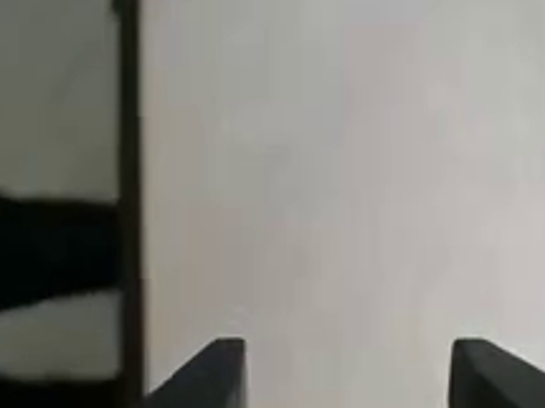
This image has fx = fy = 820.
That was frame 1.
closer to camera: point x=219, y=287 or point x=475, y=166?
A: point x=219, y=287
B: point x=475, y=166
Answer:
B
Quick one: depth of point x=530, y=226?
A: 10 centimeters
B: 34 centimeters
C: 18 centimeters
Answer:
B
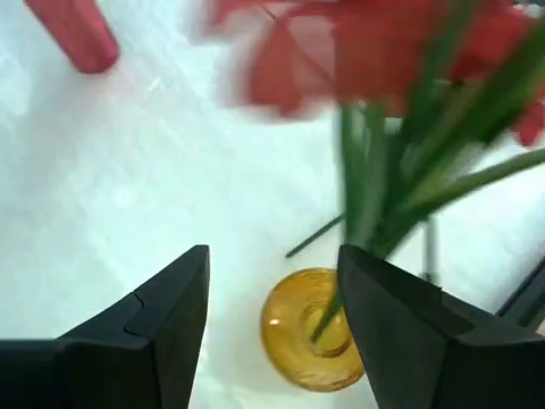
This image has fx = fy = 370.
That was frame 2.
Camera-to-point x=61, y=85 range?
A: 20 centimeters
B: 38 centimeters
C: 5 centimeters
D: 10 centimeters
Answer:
B
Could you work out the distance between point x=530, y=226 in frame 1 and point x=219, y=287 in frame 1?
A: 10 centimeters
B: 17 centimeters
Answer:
B
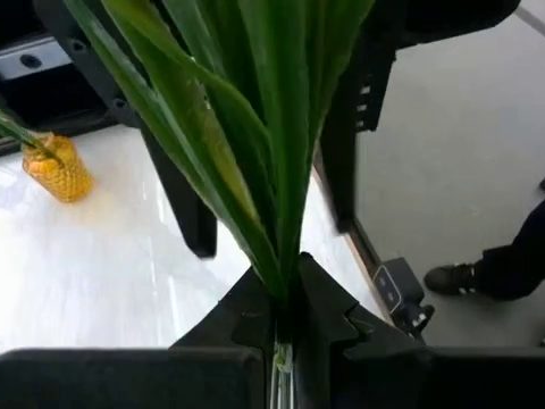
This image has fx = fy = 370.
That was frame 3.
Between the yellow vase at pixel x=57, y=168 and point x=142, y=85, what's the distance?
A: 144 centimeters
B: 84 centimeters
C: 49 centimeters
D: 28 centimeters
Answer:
C
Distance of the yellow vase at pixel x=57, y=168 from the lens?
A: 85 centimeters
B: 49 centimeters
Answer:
B
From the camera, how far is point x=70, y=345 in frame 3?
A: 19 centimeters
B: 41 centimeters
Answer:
B
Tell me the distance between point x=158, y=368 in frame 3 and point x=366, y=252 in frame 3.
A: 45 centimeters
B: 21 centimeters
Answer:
A
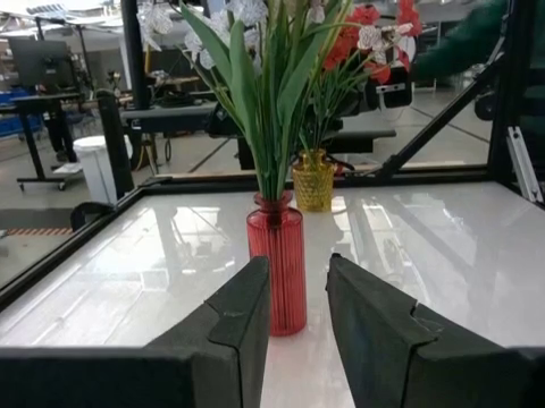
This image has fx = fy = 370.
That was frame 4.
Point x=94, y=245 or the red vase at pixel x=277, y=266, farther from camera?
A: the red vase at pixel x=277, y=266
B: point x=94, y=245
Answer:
B
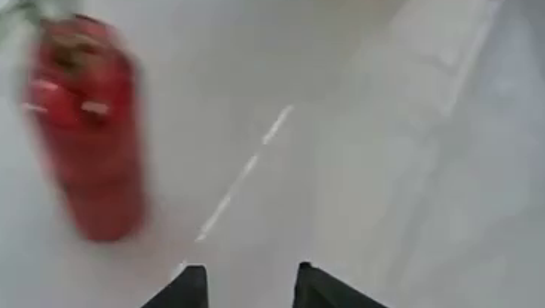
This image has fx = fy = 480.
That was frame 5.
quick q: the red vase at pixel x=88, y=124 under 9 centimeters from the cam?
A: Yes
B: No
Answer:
B
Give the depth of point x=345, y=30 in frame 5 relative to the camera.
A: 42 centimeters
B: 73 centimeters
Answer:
A
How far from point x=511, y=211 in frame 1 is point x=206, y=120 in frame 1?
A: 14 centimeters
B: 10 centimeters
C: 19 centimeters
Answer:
C
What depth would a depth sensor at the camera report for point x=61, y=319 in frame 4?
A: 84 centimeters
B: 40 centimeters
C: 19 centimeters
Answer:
B
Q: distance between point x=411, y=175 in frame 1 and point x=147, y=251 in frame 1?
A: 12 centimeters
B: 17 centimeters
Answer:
B
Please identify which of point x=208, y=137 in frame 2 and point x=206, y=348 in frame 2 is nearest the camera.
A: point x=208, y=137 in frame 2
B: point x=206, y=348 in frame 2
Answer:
B
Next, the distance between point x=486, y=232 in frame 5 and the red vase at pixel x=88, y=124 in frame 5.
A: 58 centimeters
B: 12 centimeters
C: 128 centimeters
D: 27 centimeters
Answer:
D
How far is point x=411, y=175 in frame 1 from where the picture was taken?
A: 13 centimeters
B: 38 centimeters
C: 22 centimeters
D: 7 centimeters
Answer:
B
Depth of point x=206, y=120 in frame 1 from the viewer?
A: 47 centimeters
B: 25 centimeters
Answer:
A
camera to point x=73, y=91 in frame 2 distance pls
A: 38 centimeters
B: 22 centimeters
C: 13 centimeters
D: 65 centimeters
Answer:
A
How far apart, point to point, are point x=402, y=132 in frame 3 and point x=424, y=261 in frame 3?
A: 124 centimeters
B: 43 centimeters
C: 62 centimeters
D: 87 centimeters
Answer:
C
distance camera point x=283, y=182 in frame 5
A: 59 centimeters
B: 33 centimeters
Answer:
B
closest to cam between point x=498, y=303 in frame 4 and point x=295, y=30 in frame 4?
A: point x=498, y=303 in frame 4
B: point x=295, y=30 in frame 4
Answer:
B
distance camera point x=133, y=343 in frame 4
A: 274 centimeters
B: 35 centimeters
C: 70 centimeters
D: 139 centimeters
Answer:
B
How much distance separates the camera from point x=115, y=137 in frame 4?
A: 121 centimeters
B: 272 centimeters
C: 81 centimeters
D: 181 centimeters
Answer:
B
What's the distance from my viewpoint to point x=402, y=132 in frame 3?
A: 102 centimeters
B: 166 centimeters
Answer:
B
